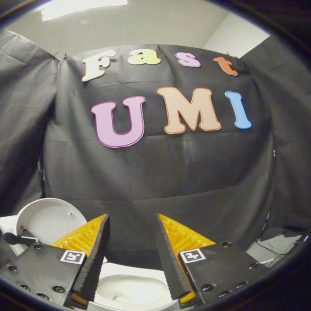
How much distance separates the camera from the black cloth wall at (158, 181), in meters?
0.698 m.
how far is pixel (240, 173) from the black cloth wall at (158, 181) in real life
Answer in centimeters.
50.1 cm.
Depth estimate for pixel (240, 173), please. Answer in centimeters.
72.8 cm.
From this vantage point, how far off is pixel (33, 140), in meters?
0.563 m.
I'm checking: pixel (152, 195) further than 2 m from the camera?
Nope.
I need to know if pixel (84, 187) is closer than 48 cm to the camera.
Nope.
